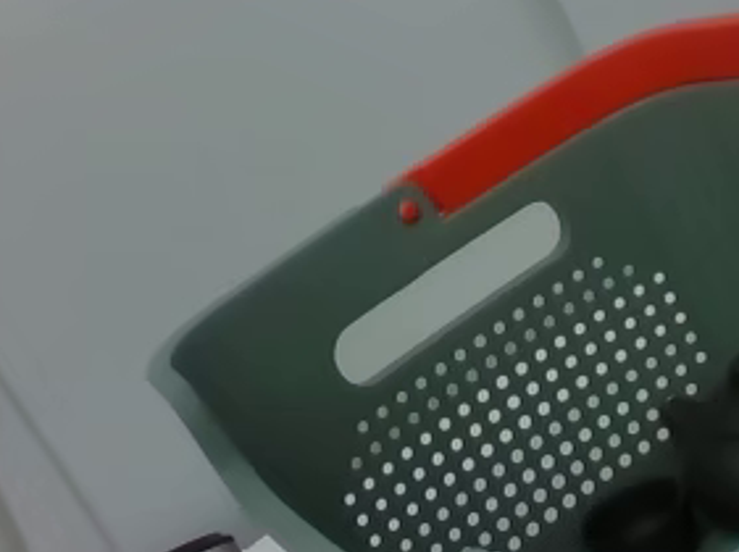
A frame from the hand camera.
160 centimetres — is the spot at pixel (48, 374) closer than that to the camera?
yep

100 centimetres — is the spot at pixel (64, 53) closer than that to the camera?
yep

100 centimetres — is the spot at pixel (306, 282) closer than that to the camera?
yep

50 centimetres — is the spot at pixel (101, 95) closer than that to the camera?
nope

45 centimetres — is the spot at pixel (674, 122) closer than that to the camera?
nope

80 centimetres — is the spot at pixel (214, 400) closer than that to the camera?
yep

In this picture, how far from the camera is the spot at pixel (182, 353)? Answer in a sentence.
The estimated depth of the spot at pixel (182, 353) from the camera is 56.3 centimetres.

